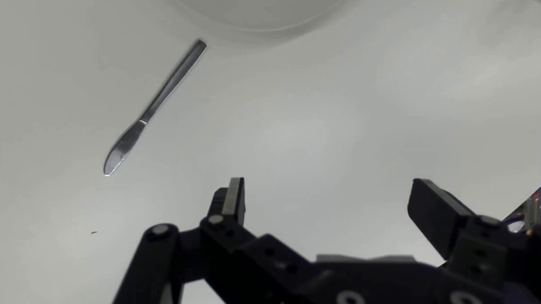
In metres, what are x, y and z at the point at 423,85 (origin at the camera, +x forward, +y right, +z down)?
(0.434, 0.217, -0.095)

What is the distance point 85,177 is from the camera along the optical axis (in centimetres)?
36.6

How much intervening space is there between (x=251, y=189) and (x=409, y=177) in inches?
11.81

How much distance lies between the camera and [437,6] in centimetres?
36.7

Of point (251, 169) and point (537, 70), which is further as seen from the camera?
point (537, 70)

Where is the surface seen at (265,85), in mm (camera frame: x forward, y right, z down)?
(361, -6, -79)

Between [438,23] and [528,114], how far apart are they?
0.311 meters

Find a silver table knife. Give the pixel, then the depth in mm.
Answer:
[170,85], 327 mm

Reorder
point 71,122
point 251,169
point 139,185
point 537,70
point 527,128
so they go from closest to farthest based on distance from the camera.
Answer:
1. point 71,122
2. point 139,185
3. point 251,169
4. point 537,70
5. point 527,128

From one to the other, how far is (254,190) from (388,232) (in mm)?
355

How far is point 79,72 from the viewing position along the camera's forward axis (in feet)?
0.964

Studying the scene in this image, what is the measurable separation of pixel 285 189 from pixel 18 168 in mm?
341

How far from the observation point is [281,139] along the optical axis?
417 mm

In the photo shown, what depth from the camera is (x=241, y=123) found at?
0.382 m

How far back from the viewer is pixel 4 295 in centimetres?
45.0

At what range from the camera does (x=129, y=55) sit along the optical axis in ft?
0.977

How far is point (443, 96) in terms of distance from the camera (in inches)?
18.06

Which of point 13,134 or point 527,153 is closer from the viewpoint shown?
point 13,134
